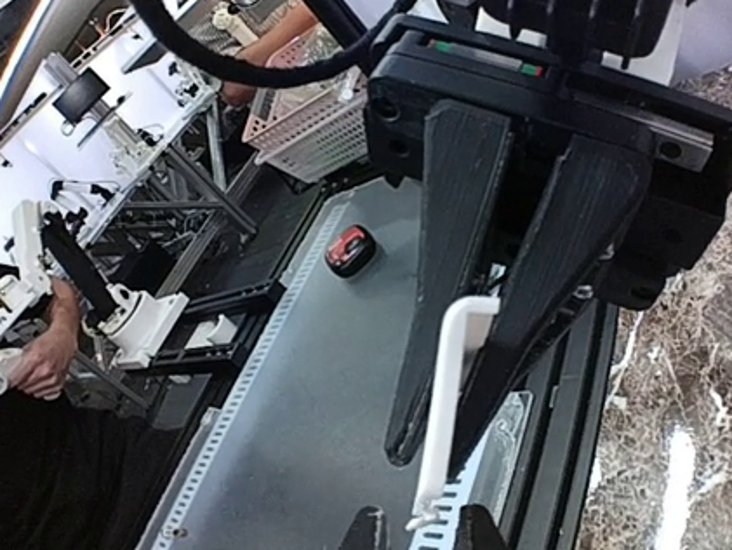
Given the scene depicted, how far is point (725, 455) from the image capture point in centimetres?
29.1

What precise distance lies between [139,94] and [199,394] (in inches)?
127.19

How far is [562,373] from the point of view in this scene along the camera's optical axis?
1.379ft

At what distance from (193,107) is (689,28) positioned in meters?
3.57

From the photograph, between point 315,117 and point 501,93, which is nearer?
point 501,93

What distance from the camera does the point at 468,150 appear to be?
128 millimetres

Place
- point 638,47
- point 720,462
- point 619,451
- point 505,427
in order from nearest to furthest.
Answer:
point 638,47 < point 720,462 < point 619,451 < point 505,427

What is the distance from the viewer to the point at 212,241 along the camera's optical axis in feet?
11.53

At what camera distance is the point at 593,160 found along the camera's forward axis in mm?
121

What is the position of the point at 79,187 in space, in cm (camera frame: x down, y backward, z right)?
(-50.0, -331.8, -174.9)

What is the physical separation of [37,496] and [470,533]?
955 millimetres

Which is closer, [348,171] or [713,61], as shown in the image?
[713,61]

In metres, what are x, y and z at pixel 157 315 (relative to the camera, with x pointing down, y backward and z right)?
(0.075, -1.004, -0.366)

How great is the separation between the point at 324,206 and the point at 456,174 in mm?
828

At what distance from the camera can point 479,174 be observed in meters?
0.13

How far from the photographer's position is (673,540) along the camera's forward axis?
281 millimetres

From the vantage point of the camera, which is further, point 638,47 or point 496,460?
point 496,460

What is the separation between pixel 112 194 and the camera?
3301 mm

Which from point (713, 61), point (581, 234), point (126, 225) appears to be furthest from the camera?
point (126, 225)

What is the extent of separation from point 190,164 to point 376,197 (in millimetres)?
2836

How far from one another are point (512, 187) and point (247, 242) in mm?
3318

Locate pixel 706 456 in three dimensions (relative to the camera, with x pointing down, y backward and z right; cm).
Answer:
(11.1, -30.0, 19.7)

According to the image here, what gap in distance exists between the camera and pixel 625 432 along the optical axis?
1.154 feet
